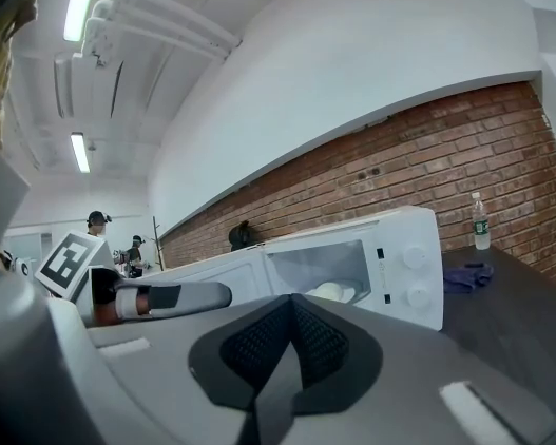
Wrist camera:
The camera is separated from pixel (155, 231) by 2.568 metres.
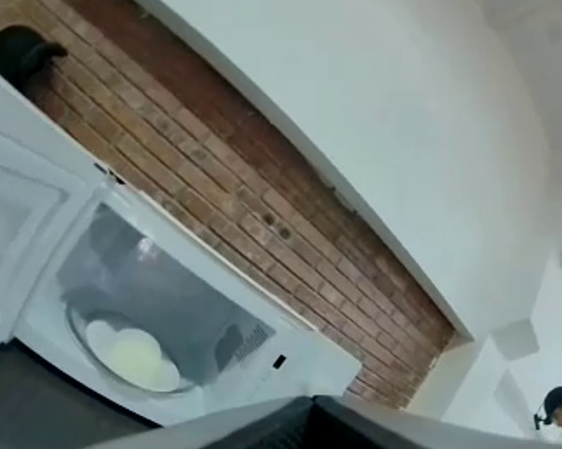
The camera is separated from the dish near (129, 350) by 0.317 metres.
